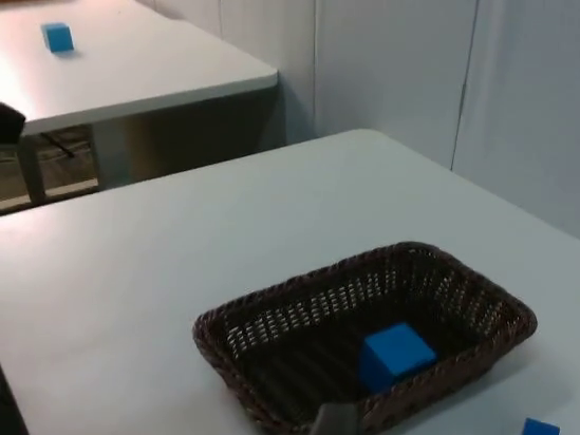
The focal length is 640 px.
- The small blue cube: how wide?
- 0.06 meters
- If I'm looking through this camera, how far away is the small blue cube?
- 1.40 meters
